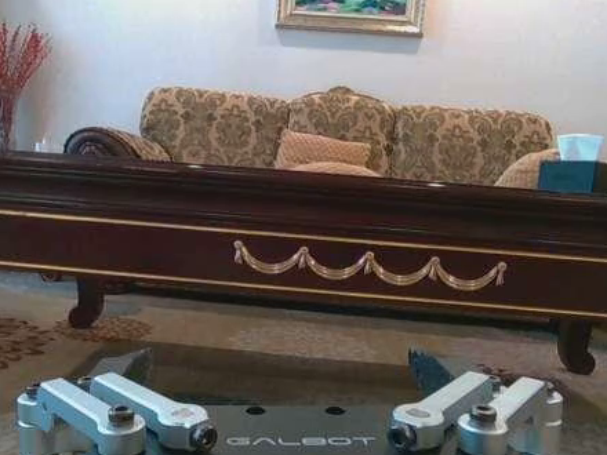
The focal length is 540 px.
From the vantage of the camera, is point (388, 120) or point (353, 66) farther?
point (353, 66)

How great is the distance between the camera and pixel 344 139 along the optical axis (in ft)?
8.964

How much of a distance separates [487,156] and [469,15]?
0.854m

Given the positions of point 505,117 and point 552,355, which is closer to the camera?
point 552,355

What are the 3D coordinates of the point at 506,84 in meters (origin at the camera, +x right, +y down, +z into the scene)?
(1.096, -0.775, 3.041)

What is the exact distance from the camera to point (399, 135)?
9.076 feet

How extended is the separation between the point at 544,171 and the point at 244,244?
0.778 meters

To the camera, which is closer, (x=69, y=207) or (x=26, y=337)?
(x=69, y=207)

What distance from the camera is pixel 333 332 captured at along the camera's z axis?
1.877 meters

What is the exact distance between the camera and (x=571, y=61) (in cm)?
303.5

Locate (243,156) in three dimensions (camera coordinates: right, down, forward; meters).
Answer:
(-0.304, -0.355, 2.696)

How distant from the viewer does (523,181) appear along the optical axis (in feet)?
7.664

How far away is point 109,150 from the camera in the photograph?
6.932 feet

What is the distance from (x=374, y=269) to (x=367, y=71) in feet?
7.575

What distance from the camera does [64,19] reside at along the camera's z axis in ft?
9.752

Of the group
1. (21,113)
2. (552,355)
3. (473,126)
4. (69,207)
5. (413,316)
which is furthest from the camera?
(21,113)

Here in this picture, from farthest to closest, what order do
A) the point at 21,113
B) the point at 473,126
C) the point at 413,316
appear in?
the point at 21,113, the point at 473,126, the point at 413,316

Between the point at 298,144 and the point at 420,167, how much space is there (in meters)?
0.605

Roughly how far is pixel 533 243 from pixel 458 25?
2415 millimetres

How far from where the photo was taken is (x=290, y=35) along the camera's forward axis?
9.860 feet

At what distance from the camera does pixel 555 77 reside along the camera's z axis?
9.972 feet

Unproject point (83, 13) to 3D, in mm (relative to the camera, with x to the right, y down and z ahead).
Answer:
(-1249, -1221, 2972)

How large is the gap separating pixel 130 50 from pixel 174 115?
604 mm
